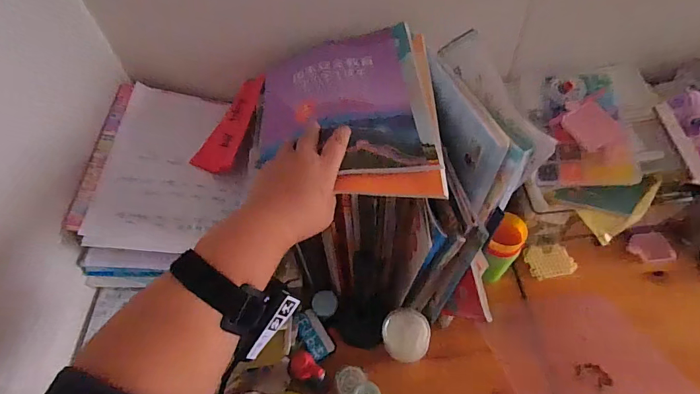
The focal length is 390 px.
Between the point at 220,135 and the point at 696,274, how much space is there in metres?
0.78

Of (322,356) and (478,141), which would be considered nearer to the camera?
(478,141)

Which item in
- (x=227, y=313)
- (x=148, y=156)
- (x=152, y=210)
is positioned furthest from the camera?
(x=148, y=156)

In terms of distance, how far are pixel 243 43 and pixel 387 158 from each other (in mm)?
465

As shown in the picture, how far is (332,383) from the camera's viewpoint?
0.56 meters

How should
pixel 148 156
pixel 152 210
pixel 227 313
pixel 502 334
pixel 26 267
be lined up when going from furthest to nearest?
pixel 502 334 → pixel 148 156 → pixel 152 210 → pixel 26 267 → pixel 227 313

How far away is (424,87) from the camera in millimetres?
466

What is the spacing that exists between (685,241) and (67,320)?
2.903ft

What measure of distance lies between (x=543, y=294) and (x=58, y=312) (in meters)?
0.67

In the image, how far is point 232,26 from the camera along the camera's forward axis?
2.294 ft

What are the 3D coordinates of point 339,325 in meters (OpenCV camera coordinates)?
(-0.016, 0.201, 0.616)

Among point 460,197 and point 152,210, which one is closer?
point 460,197

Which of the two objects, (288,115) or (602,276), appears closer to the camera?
(288,115)

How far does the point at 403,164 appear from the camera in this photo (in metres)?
0.39

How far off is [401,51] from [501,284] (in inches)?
15.53

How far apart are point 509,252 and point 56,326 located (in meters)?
0.58

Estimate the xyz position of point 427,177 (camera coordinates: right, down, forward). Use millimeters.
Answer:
(77, -19, 389)

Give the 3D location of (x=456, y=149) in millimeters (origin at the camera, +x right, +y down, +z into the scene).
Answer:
(126, -57, 466)

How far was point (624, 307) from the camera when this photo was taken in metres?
0.61

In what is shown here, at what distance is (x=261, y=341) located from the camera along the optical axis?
0.34m

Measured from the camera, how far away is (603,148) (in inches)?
21.19

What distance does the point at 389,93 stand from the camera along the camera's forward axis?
46.2 centimetres

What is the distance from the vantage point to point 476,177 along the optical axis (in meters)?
0.45
